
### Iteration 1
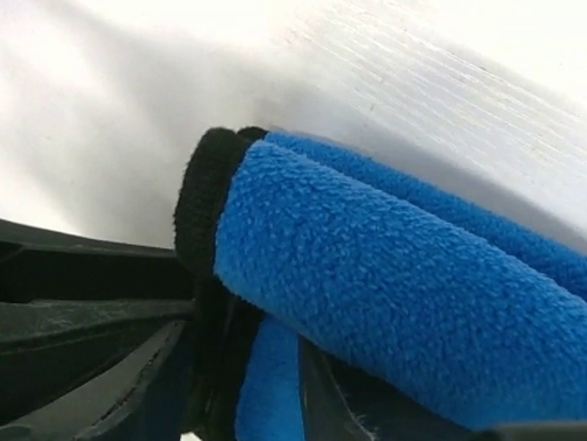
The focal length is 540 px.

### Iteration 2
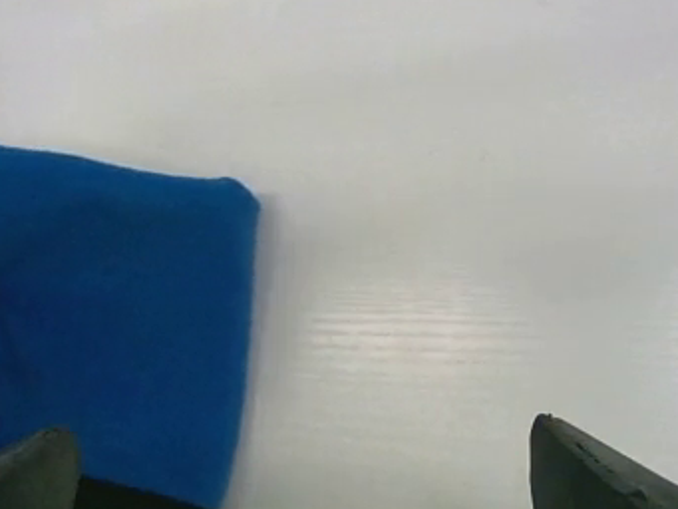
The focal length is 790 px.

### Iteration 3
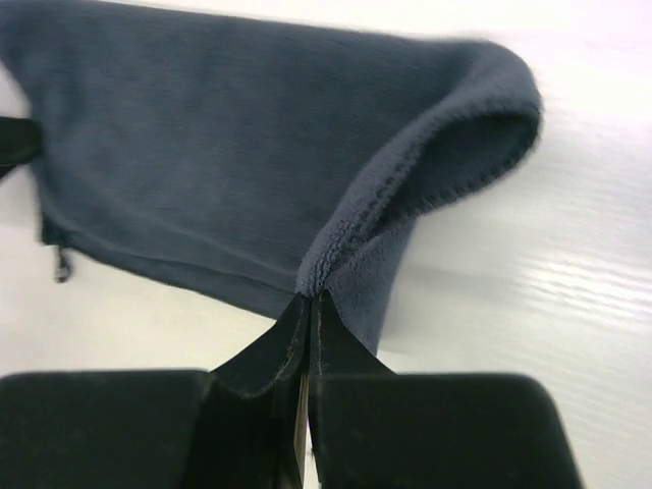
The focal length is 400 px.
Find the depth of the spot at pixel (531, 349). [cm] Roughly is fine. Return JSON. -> {"value_cm": 18}
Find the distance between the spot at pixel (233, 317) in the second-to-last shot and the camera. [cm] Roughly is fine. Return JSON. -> {"value_cm": 33}
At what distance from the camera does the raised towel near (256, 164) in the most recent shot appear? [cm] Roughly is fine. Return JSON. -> {"value_cm": 19}
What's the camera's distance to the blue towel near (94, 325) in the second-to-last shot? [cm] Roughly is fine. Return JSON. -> {"value_cm": 32}
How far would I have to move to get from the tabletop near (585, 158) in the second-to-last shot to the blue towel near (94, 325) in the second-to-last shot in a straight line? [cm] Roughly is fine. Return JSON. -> {"value_cm": 20}
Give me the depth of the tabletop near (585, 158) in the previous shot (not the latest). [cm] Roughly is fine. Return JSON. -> {"value_cm": 30}
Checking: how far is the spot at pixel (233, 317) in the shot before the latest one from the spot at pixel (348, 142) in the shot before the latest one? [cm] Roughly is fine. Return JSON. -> {"value_cm": 9}
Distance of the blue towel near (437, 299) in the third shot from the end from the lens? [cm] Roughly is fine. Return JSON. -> {"value_cm": 9}
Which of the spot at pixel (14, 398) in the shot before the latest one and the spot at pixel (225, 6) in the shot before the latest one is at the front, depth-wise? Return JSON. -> {"value": "spot at pixel (14, 398) in the shot before the latest one"}
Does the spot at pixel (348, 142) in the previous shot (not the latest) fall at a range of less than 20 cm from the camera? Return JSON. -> {"value": false}
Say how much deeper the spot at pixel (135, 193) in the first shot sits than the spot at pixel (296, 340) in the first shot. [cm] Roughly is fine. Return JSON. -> {"value_cm": 6}
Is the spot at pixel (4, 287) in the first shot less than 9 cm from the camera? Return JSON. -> {"value": false}
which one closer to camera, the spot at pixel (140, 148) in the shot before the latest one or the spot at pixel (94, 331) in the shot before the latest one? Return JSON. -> {"value": "spot at pixel (94, 331) in the shot before the latest one"}
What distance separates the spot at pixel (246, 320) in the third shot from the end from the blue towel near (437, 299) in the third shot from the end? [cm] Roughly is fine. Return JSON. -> {"value_cm": 7}
